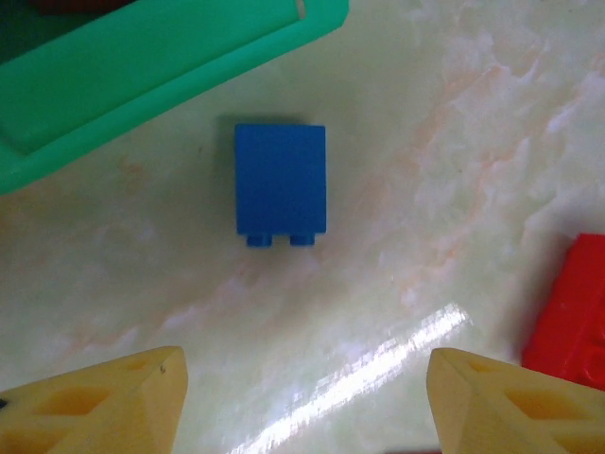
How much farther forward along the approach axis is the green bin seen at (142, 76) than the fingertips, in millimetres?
41 mm

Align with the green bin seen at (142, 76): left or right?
Left

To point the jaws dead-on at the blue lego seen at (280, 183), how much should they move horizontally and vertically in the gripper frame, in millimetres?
Left by 10 mm; up by 22 mm

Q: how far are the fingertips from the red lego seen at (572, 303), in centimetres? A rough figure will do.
12 cm

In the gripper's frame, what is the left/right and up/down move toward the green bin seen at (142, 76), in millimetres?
Left by 47 mm; up by 59 mm

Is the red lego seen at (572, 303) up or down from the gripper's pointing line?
Down

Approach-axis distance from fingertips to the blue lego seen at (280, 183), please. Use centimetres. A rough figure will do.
5 cm

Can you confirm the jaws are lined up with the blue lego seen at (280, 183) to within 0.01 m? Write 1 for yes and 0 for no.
0

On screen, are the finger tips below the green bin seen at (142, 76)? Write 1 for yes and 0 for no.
1

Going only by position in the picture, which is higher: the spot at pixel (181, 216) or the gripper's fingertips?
The spot at pixel (181, 216)

